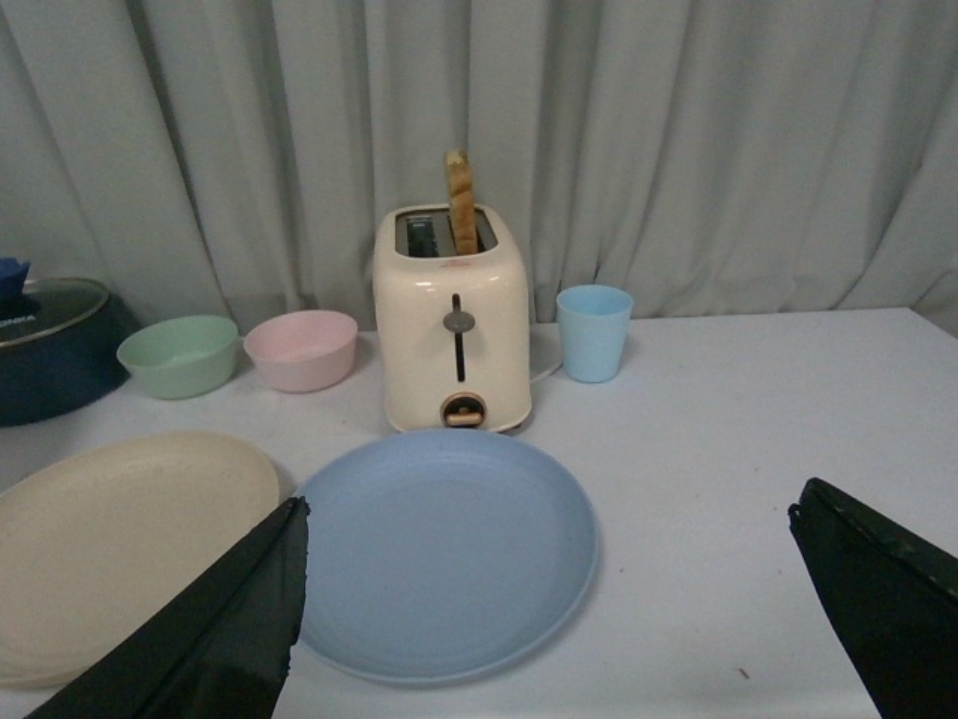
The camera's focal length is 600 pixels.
How far away from the fingertips is the blue plate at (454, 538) (inches)?
=> Approx. 14.1 inches
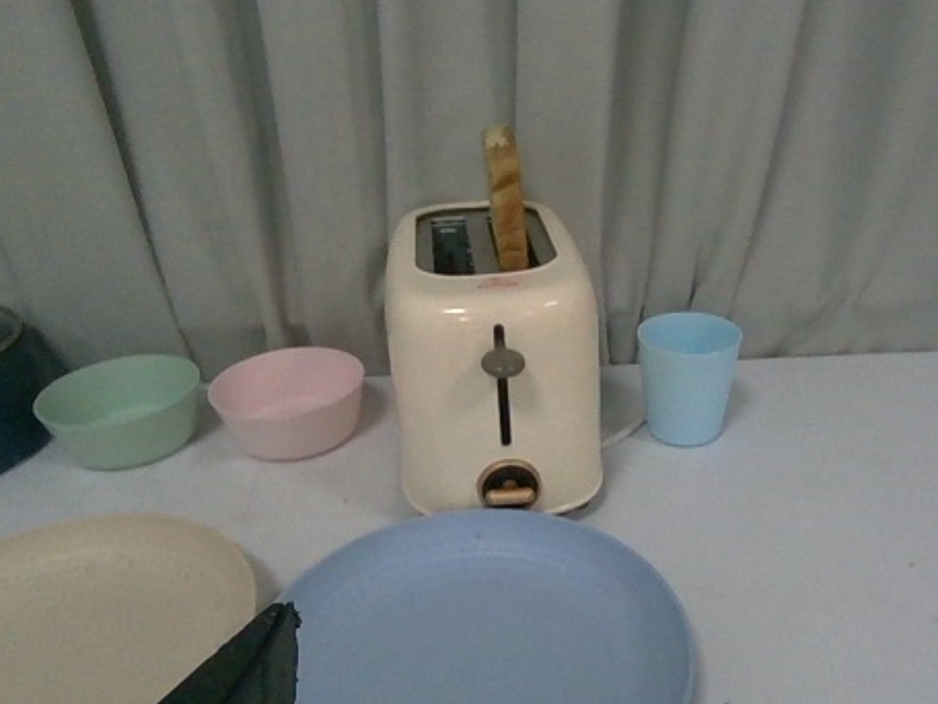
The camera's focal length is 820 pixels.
How far away from the fingertips is the blue plate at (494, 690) (inches)?
=> Approx. 13.6 inches
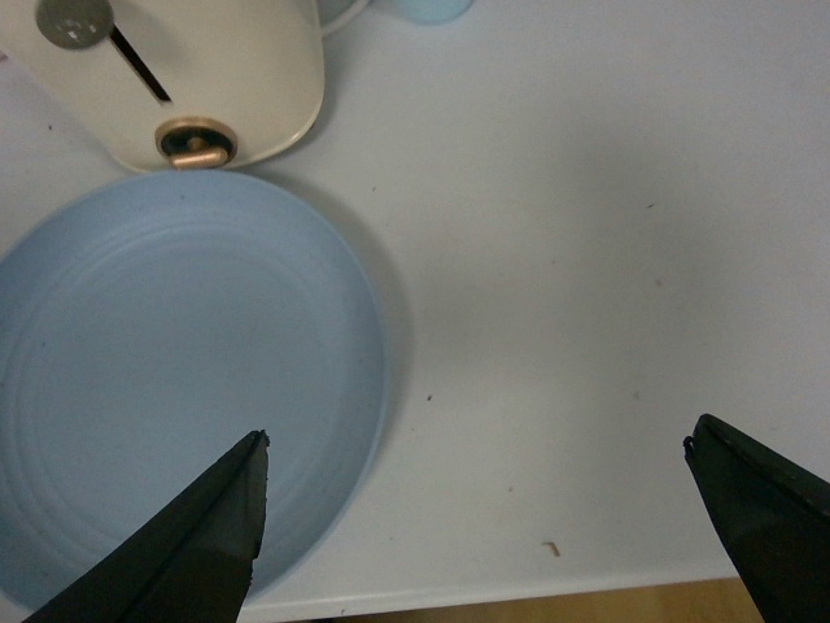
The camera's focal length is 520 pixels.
How far away from the fingertips is the light blue plate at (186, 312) (inches)?
=> Approx. 9.0 inches
